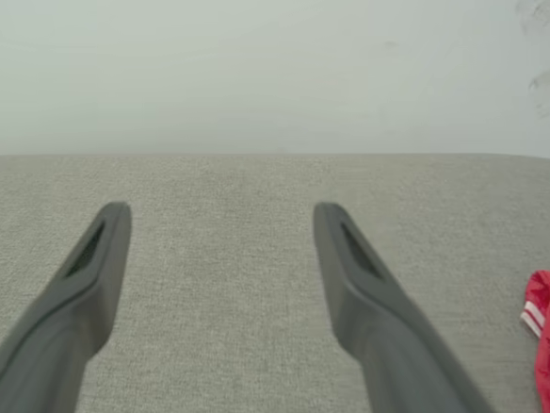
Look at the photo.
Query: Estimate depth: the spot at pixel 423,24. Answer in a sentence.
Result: Measured from the camera, the spot at pixel 423,24 is 23.9 inches away.
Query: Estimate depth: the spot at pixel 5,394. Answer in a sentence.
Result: Measured from the camera, the spot at pixel 5,394 is 2.4 inches away.
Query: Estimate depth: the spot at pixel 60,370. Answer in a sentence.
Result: Measured from the camera, the spot at pixel 60,370 is 2.6 inches away.
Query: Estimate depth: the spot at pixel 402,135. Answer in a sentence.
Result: Measured from the camera, the spot at pixel 402,135 is 27.3 inches away.
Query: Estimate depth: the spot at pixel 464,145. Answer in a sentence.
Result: Measured from the camera, the spot at pixel 464,145 is 27.5 inches away.
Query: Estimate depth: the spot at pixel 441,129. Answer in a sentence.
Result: Measured from the camera, the spot at pixel 441,129 is 27.1 inches away.
